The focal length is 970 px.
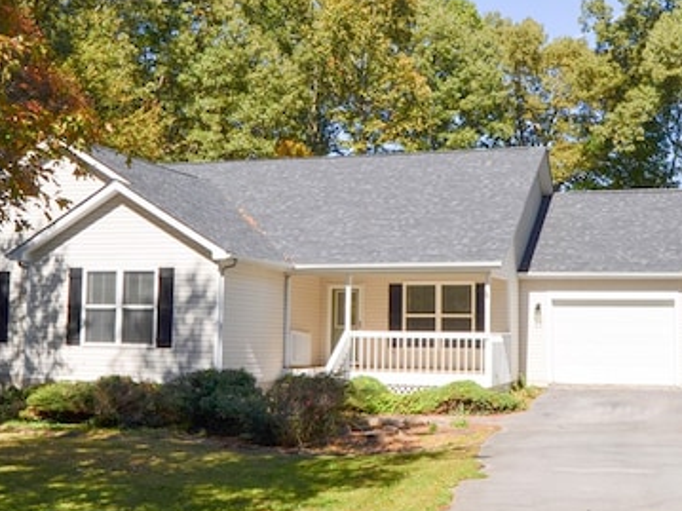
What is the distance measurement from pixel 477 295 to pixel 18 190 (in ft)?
47.9

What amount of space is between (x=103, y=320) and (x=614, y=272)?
11.5 metres

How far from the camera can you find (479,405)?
18798 mm

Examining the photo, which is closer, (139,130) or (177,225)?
(177,225)

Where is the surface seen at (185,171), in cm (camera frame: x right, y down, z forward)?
(-435, -234, 2715)

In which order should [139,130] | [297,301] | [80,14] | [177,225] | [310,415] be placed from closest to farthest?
1. [310,415]
2. [177,225]
3. [297,301]
4. [139,130]
5. [80,14]

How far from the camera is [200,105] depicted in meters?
36.8

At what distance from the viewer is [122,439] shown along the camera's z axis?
15666mm

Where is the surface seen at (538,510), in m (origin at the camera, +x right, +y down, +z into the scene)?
(2.00, 2.57, 9.75)

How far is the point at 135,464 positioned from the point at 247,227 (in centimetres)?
1043

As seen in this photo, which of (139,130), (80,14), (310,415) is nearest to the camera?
(310,415)

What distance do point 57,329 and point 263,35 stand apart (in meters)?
22.1

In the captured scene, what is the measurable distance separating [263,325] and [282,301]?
131 cm

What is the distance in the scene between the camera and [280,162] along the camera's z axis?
27504 mm

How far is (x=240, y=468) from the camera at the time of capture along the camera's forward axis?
42.3 feet

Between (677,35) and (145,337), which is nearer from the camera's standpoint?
(145,337)

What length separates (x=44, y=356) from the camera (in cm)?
2034

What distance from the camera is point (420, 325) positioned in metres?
23.0

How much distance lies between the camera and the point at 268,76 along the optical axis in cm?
3685

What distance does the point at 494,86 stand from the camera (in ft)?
132

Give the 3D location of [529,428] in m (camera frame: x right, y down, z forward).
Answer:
(3.17, 2.91, 16.25)

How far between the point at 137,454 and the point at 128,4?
28.0m

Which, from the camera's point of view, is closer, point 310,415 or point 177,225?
point 310,415
